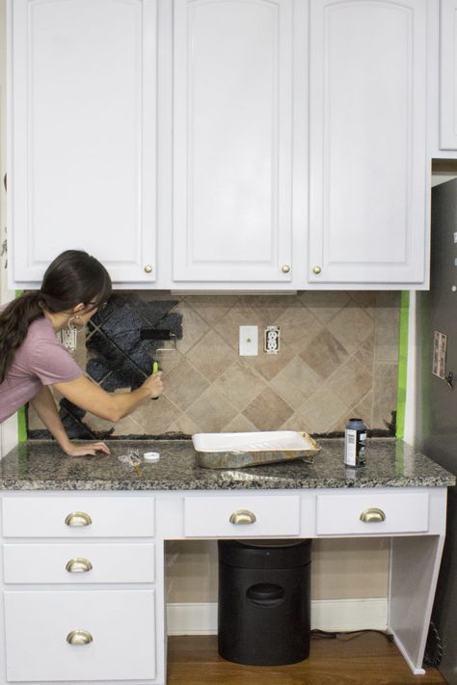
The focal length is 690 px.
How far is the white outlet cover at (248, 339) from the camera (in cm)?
279.7
